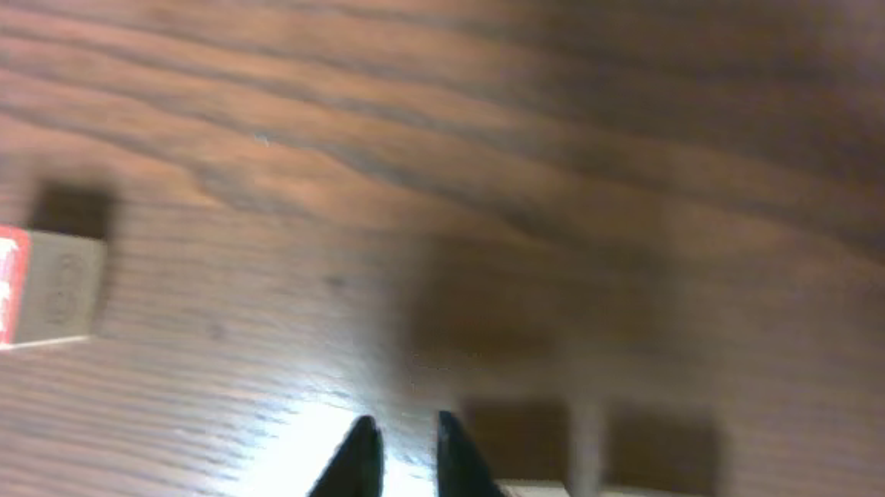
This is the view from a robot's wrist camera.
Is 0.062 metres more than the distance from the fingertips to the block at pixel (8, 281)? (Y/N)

N

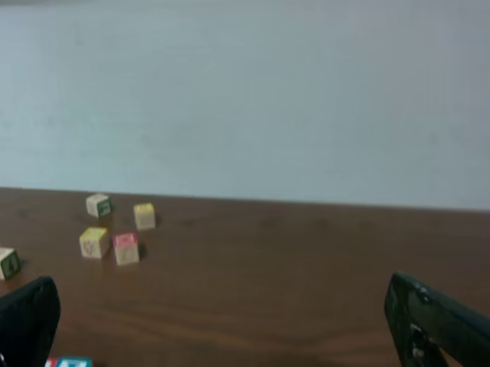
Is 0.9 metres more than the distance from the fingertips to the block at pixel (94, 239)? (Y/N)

Y

